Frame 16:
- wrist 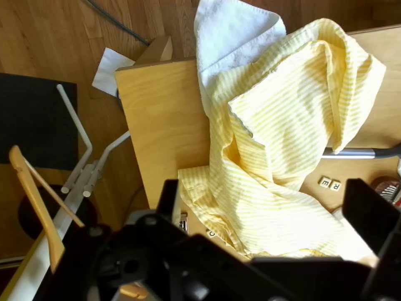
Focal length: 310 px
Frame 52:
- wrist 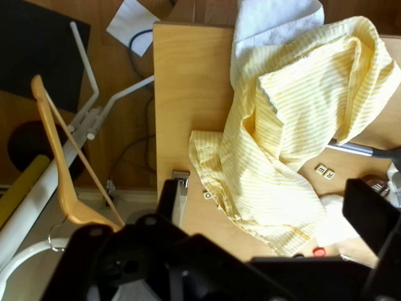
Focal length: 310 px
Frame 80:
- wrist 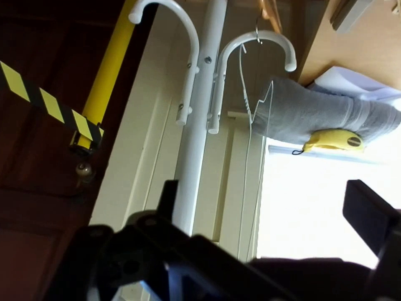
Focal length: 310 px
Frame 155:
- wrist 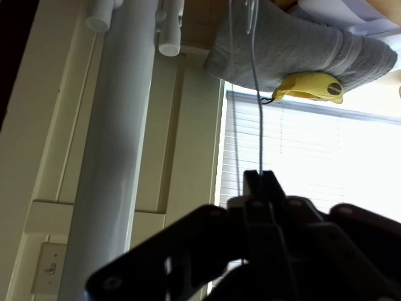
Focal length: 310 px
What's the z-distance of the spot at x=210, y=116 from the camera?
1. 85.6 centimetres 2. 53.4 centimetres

1

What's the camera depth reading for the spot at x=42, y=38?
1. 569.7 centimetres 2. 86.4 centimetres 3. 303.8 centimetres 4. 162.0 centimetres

2

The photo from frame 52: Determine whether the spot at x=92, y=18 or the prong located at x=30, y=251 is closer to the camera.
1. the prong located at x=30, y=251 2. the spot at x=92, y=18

1

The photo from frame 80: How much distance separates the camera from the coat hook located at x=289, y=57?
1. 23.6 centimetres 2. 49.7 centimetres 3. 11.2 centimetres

2

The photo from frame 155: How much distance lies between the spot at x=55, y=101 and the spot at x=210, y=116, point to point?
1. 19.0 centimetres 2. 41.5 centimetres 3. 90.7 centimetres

2

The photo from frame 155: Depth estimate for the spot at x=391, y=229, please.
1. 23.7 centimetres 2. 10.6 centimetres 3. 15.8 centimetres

2

